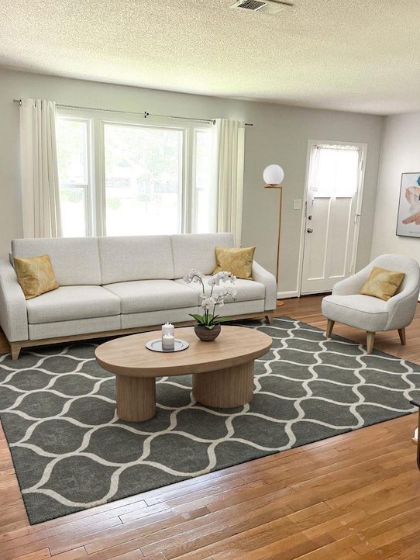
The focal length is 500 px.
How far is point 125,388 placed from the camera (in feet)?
10.2

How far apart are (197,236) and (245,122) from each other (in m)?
1.62

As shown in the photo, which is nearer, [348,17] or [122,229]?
[348,17]

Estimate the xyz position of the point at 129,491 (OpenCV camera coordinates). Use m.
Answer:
(-0.40, 1.04, 2.44)

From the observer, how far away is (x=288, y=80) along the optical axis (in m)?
4.98

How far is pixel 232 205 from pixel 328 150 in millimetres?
1794

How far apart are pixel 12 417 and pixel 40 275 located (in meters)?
1.70

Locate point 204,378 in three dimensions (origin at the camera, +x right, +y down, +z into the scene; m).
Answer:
(-0.04, 0.67, 3.42)

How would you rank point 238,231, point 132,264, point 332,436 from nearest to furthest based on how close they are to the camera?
point 332,436 < point 132,264 < point 238,231

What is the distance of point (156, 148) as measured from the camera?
5.80m

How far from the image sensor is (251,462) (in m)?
2.74

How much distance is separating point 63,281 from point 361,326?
291 centimetres

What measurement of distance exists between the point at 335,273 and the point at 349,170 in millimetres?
1472

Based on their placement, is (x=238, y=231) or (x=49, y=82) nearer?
(x=49, y=82)

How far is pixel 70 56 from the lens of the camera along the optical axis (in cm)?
423

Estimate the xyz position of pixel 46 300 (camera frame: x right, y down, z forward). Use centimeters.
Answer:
(-144, 18, 441)

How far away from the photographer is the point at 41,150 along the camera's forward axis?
4.98 meters

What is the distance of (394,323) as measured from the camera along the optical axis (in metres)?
4.66

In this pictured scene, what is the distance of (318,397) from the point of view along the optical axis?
143 inches

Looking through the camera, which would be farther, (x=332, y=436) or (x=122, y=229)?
(x=122, y=229)

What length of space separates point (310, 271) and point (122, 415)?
4.50m

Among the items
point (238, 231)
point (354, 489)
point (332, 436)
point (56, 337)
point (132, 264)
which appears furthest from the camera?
point (238, 231)

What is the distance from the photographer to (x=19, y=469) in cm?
260
